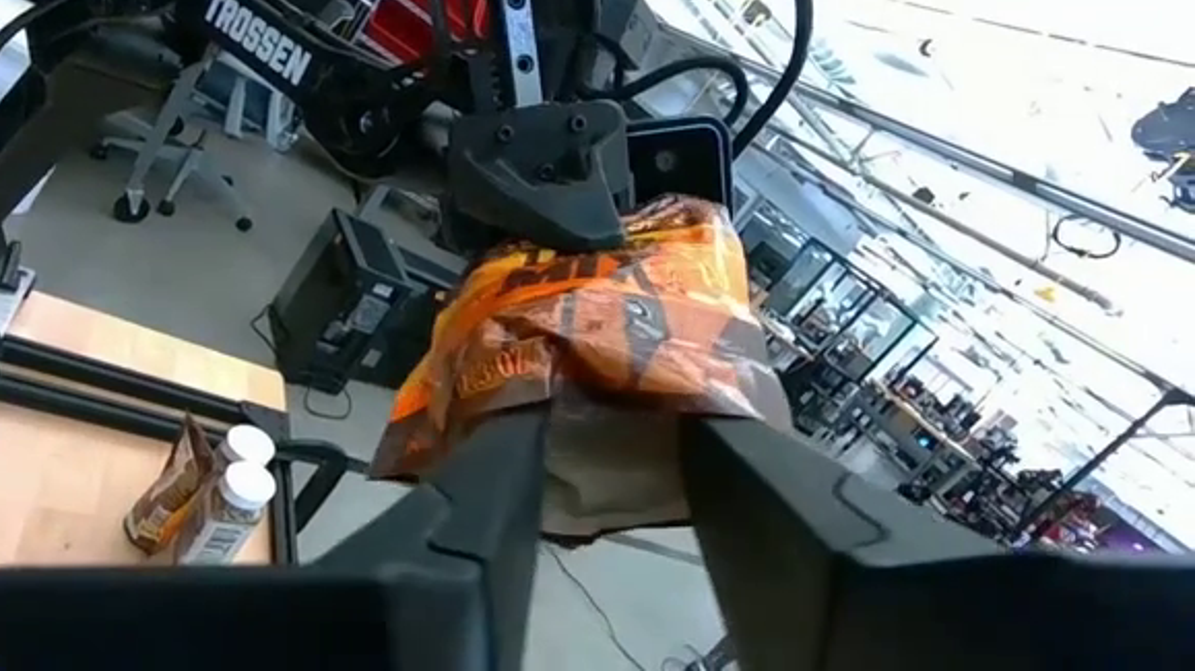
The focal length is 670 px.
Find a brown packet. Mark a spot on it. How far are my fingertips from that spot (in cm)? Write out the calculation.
Where the fingertips would meet: at (601, 415), depth ~ 10.9 cm
Brown packet: at (155, 517), depth ~ 57.0 cm
Ahead = object depth - fingertip depth = 57.0 - 10.9 = 46.1 cm
Right of the fingertips ~ -33.8 cm
Down from the fingertips ~ 16.6 cm
Straight-line distance = sqrt(ahead**2 + right**2 + down**2) = sqrt(46.1**2 + (-33.8)**2 + 16.6**2) = 59.5 cm
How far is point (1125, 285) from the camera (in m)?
4.064
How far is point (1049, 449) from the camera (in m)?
4.112
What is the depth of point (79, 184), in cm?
237.5
